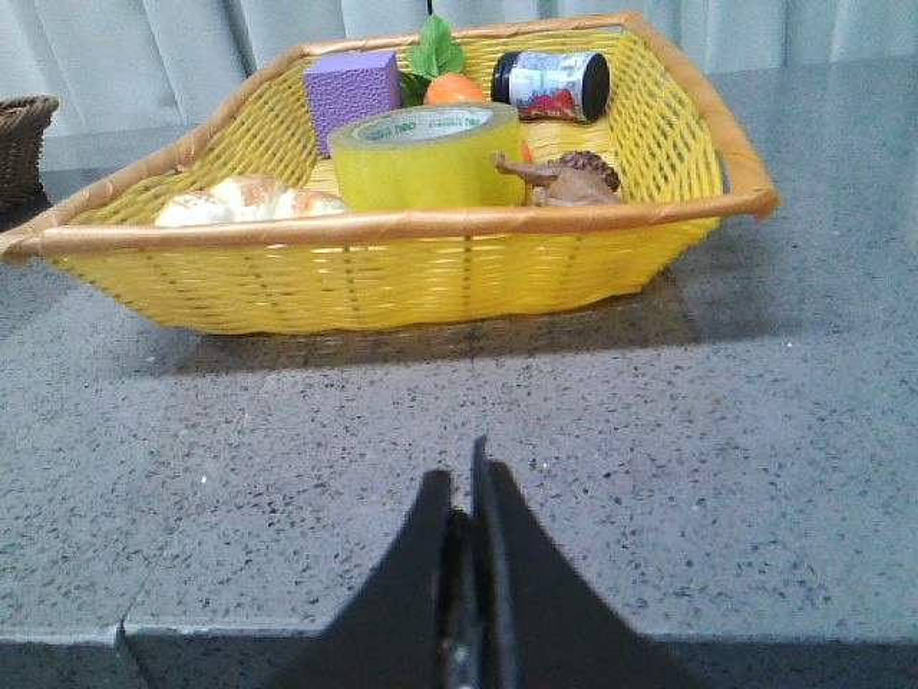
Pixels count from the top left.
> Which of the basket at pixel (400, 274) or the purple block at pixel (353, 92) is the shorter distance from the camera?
the basket
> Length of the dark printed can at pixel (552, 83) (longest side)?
88 mm
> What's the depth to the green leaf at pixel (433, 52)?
556 mm
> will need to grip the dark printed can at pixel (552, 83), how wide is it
45 mm
